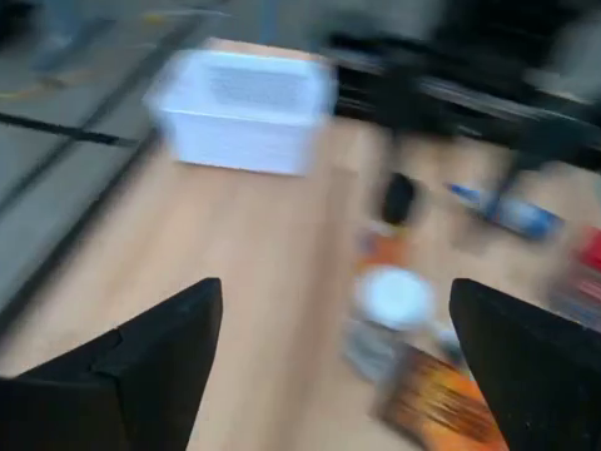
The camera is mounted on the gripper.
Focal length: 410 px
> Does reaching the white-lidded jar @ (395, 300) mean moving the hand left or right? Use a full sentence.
To center on the white-lidded jar @ (395, 300), the arm must translate right.
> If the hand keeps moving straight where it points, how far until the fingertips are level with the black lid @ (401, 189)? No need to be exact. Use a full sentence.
Along the tool axis, the black lid @ (401, 189) sits beyond the tool tip by 24cm.
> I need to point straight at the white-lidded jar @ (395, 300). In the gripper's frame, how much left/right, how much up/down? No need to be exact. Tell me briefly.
Go 5cm right and 9cm down.
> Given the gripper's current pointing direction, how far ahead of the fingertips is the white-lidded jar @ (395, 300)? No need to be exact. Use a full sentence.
In the pointing direction, the distance still to close between the jaws and the white-lidded jar @ (395, 300) is 15cm.
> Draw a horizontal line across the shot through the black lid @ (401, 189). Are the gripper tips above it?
No.
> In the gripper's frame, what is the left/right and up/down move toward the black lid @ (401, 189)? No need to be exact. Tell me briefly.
You'd move 7cm right and 3cm down.
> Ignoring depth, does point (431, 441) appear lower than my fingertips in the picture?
Yes.
